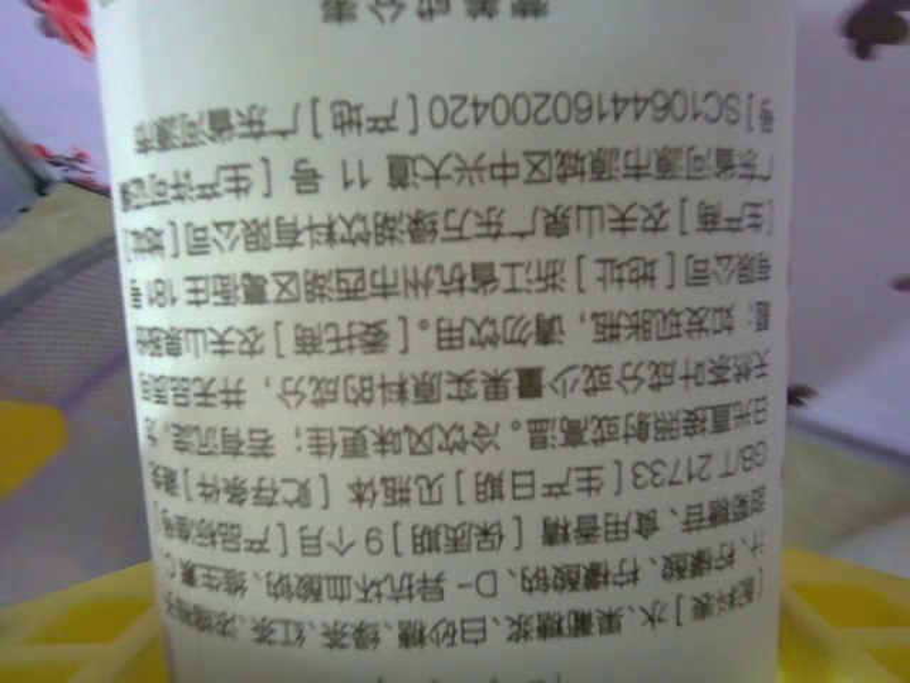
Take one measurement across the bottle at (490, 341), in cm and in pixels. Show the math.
Physical span ≈ 7.4 cm
Edge pixels: (130, 341), (785, 341)
Span in pixels = 785 - 130 = 655 px
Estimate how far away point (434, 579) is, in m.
0.054
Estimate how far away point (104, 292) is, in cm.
24.6
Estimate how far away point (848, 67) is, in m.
0.285
